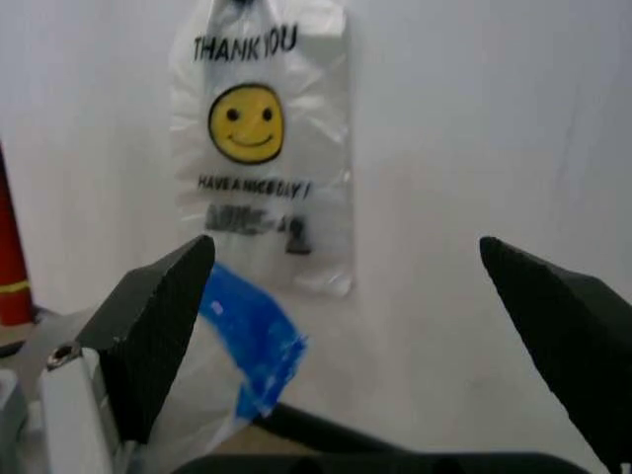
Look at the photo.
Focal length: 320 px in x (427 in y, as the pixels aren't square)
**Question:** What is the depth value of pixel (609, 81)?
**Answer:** 309 millimeters

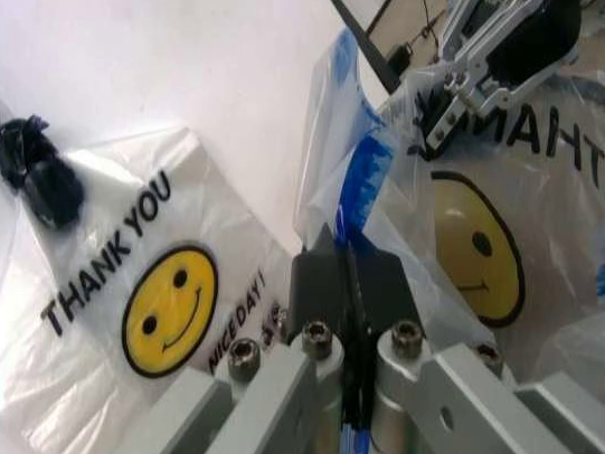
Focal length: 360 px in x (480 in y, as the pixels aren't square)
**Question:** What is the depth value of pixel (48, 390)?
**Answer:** 340 millimeters

